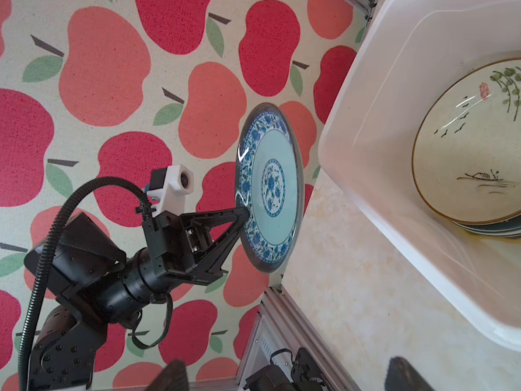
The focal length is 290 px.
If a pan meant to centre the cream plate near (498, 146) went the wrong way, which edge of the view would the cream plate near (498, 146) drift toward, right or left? right
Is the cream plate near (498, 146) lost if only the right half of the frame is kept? no
